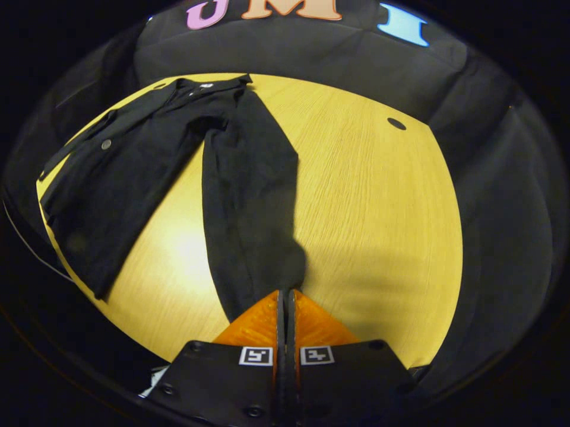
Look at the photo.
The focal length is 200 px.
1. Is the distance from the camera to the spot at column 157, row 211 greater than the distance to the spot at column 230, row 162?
no
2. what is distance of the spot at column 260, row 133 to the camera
~30.8 centimeters
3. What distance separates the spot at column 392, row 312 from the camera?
~19.3 centimeters
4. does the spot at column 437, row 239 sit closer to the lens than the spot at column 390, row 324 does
no
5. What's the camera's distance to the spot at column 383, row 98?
~49.5 centimeters
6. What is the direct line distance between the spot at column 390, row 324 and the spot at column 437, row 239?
~17.9 centimeters
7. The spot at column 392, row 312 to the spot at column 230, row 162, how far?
~32.0 centimeters
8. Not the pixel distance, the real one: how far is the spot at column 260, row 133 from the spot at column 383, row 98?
~51.4 centimeters
